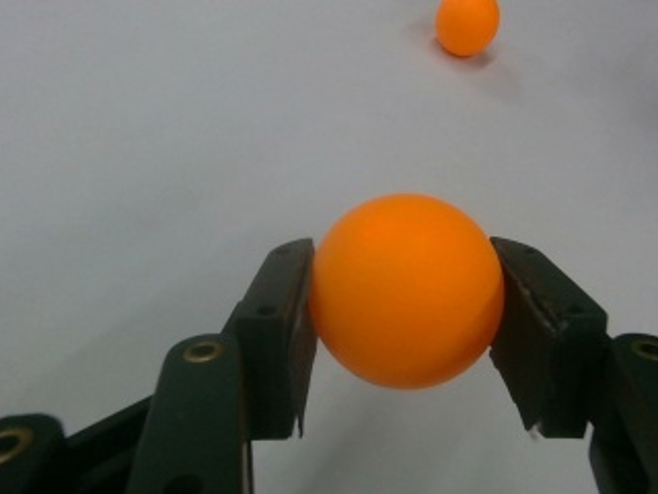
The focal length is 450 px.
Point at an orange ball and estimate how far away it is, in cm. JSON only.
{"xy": [408, 272], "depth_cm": 6.9}
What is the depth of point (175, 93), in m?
0.225
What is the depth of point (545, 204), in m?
0.230
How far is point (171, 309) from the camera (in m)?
0.163
